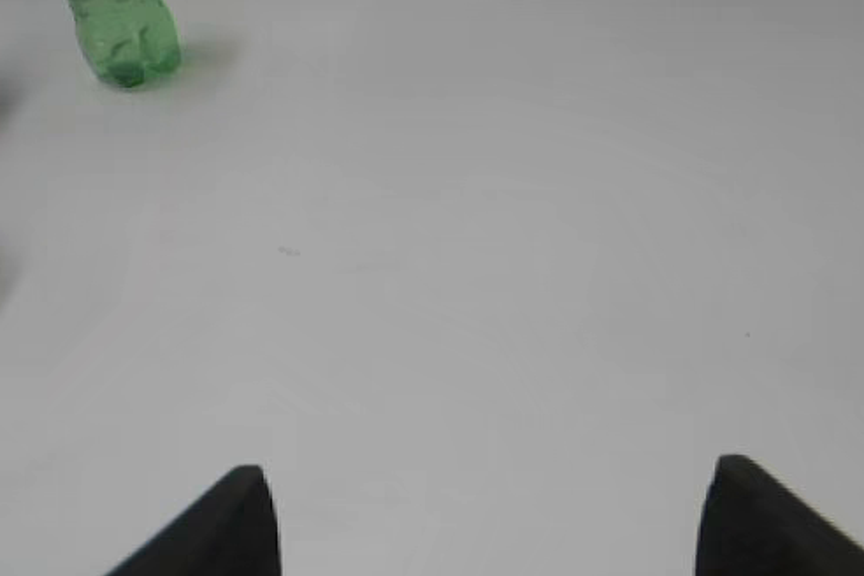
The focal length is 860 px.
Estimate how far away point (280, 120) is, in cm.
53.3
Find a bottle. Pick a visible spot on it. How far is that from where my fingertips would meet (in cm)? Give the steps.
Where the fingertips would meet: pixel (492, 535), depth ≈ 12.1 cm
Bottle: pixel (123, 21), depth ≈ 51.9 cm
Forward = object depth - fingertip depth = 51.9 - 12.1 = 39.8 cm
Right of the fingertips ≈ -22.4 cm
Down from the fingertips ≈ -22.4 cm
Total distance = √(forward² + right² + down²) = √(39.8² + (-22.4)² + (-22.4)²) = 50.9 cm
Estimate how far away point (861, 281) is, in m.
0.452
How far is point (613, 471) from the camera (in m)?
0.385
